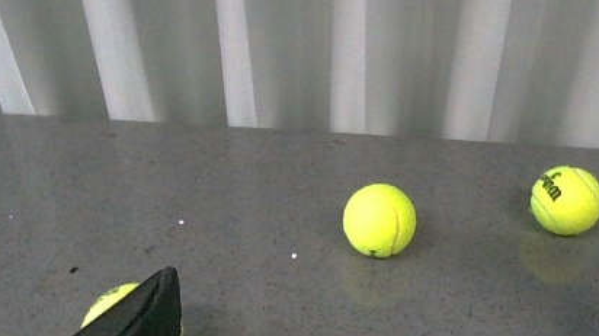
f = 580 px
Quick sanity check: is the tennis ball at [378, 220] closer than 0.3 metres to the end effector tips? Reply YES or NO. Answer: NO
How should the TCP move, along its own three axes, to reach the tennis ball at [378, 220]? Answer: 0.010 metres right, then 0.220 metres down, then 0.339 metres forward
